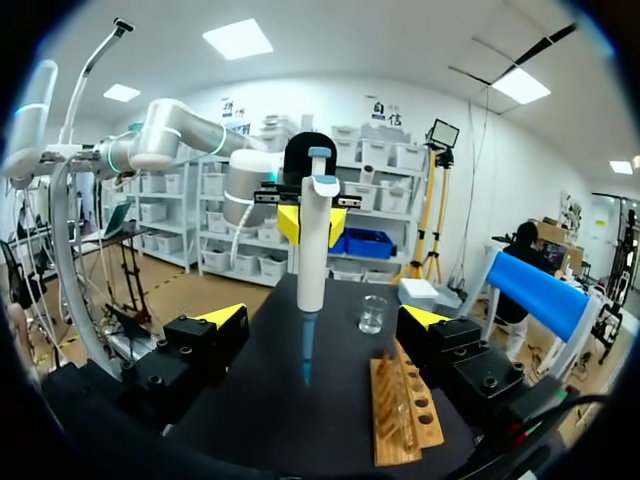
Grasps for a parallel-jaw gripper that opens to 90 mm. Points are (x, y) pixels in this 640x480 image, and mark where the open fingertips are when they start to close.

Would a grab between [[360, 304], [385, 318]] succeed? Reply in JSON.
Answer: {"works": true}

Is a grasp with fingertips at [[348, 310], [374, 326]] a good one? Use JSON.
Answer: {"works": false, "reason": "slips"}

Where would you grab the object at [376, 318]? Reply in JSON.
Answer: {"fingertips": [[357, 308], [388, 314]]}

